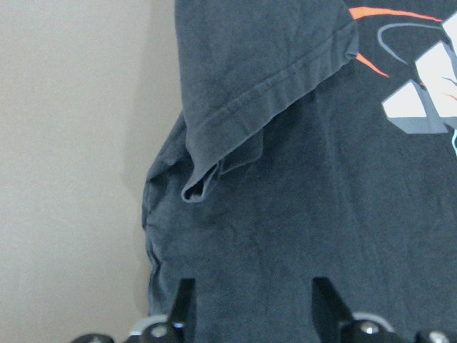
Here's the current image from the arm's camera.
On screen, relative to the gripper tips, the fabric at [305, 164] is higher.
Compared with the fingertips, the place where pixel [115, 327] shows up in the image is lower.
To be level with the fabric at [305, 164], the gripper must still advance 92 millimetres.
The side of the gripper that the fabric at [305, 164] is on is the right.
